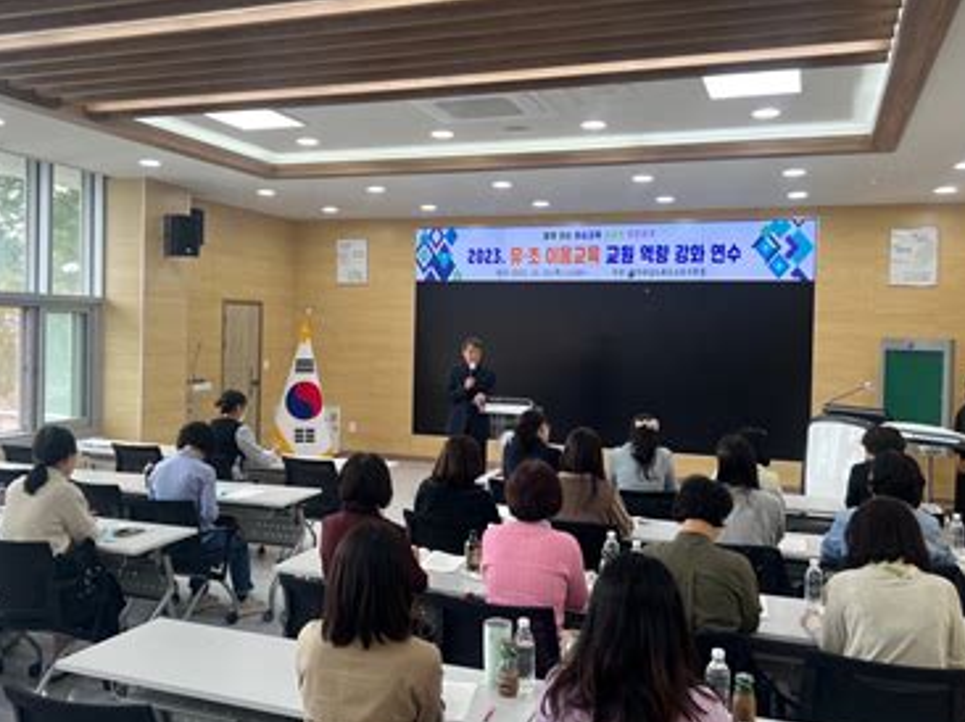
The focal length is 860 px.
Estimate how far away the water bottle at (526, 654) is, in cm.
251.6
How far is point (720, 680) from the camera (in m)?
2.232
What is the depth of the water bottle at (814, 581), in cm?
330.5
